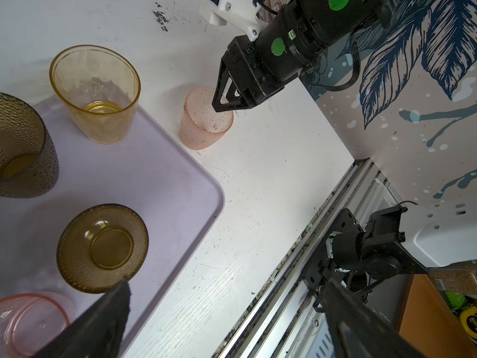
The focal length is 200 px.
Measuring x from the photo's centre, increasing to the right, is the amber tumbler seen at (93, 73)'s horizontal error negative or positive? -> Negative
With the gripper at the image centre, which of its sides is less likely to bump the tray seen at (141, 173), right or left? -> Right
